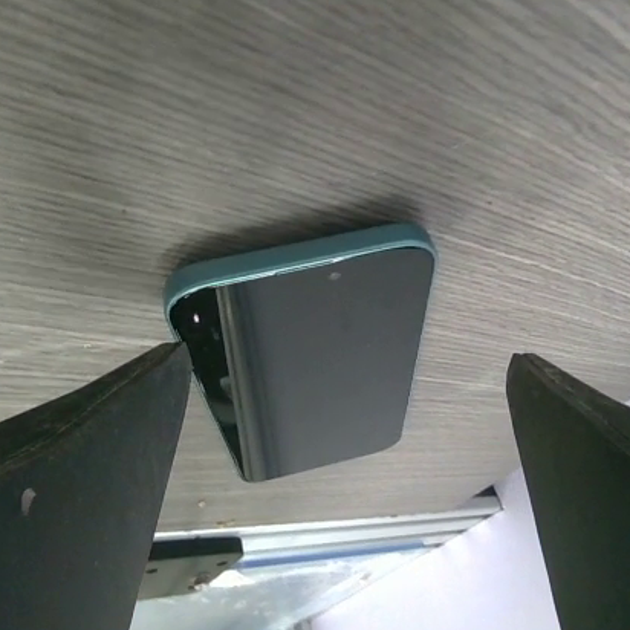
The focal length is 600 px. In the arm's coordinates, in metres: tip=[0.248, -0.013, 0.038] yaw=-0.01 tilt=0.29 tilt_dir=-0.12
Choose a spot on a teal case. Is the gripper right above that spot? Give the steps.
Teal case: at (308, 349)
Where the gripper would land: (325, 300)
Error right in the picture ≈ -0.006 m
Error up in the picture ≈ -0.023 m
Picture right, in the arm's axes = (cos(yaw), sin(yaw)) = (cos(-0.01), sin(-0.01)) = (1.000, -0.010)
Picture up, in the arm's axes = (-sin(yaw), cos(yaw)) = (0.010, 1.000)
Move = error right * picture right + error up * picture up = -0.006 * (1.000, -0.010) + (-0.023) * (0.010, 1.000) = (-0.006, -0.023) m
New position = tip + move = (0.248, -0.013) + (-0.006, -0.023) = (0.242, -0.036) m
Length of the move = sqrt((-0.006)^2 + (-0.023)^2) = 0.024 m
Lined up (within 0.02 m)? 0.024 >= 0.02, so no
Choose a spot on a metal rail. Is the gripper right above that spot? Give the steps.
Metal rail: at (323, 545)
Where the gripper would land: (325, 300)
Error right in the picture ≈ -0.006 m
Error up in the picture ≈ -0.287 m
Picture right, in the arm's axes = (cos(yaw), sin(yaw)) = (cos(-0.01), sin(-0.01)) = (1.000, -0.010)
Picture up, in the arm's axes = (-sin(yaw), cos(yaw)) = (0.010, 1.000)
Move = error right * picture right + error up * picture up = -0.006 * (1.000, -0.010) + (-0.287) * (0.010, 1.000) = (-0.009, -0.287) m
New position = tip + move = (0.248, -0.013) + (-0.009, -0.287) = (0.239, -0.300) m
Length of the move = sqrt((-0.009)^2 + (-0.287)^2) = 0.287 m
Lined up (within 0.02 m)? 0.287 >= 0.02, so no
